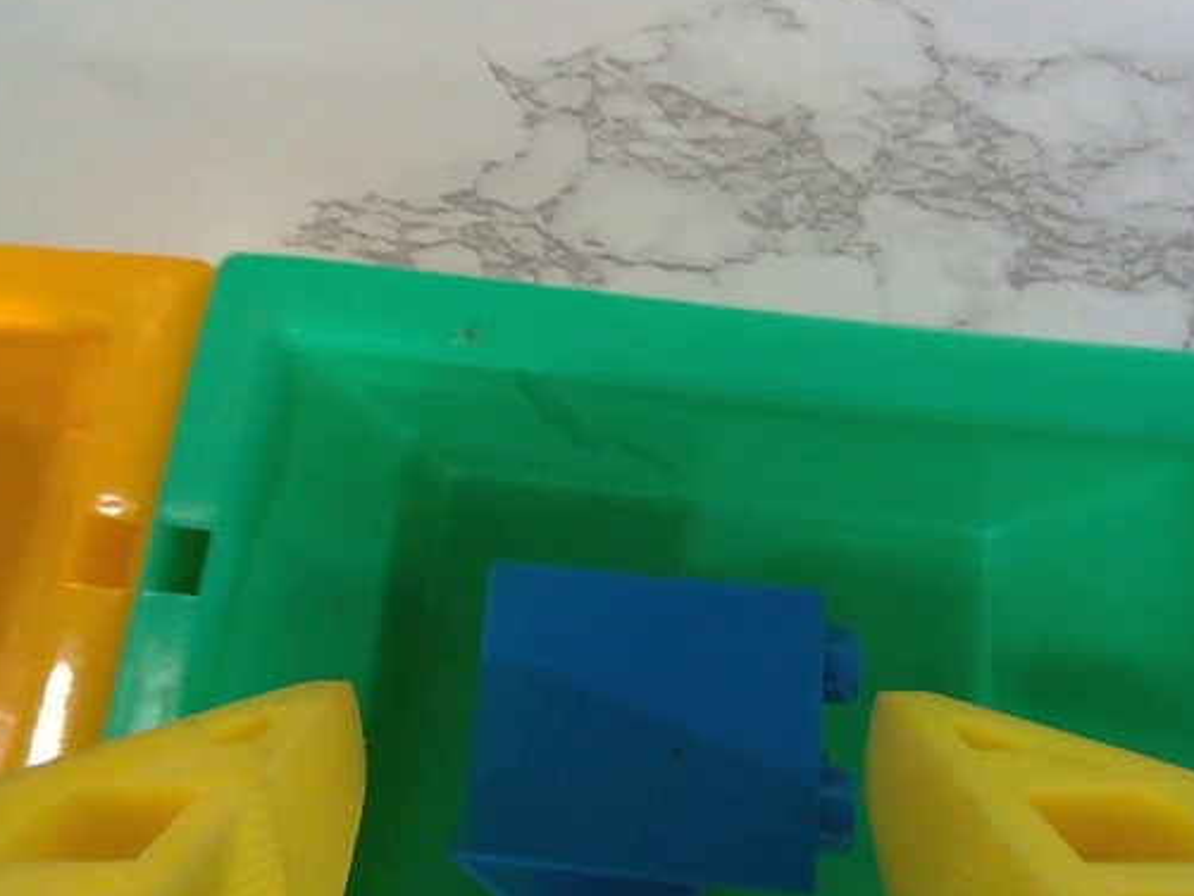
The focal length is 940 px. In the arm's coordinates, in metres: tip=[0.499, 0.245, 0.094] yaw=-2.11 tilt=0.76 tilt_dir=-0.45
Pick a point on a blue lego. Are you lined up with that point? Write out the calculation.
Blue lego: pixel (658, 737)
Going straight down, the gripper lands at: (621, 733)
Gap right in the picture ≈ 0.004 m
Gap up in the picture ≈ 0.000 m
Picture right, in the arm's axes = (cos(yaw), sin(yaw)) = (cos(-2.11), sin(-2.11)) = (-0.513, -0.858)
Picture up, in the arm's axes = (-sin(yaw), cos(yaw)) = (0.858, -0.513)
Move = gap right × picture right + gap up × picture up = 0.004 × (-0.513, -0.858) + 0.000 × (0.858, -0.513) = (-0.002, -0.003) m
Target = tip + move = (0.499, 0.245) + (-0.002, -0.003) = (0.497, 0.242) m
Distance to move = √((-0.002)² + (-0.003)²) = 0.004 m
Lined up (within 0.02 m)? 0.004 < 0.02, so yes
